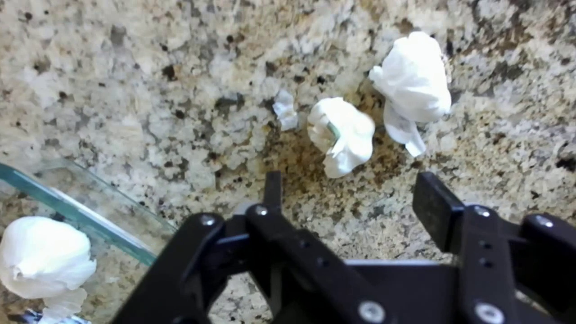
the spot at pixel (339,232) z distance from camera (inches): 11.1
the spot at pixel (424,307) to the spot at pixel (362,78) straight line (inches): 7.0
nearest to cam (the spot at pixel (547,181)|the spot at pixel (362,78)): spot at pixel (362,78)
the spot at pixel (162,298) or the spot at pixel (127,136) nearer camera: spot at pixel (162,298)
range to the spot at pixel (485,156) (inches): 10.3
depth reading for the spot at pixel (424,307) (inches): 3.2
distance from the spot at pixel (485,156) to the spot at pixel (339,232) (inches): 5.2
